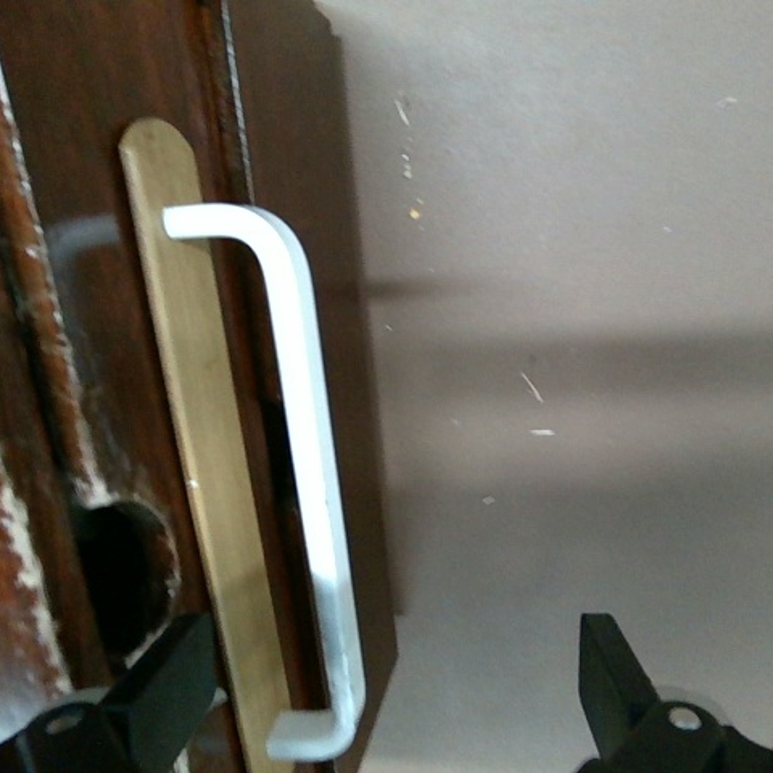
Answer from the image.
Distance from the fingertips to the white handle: 52 mm.
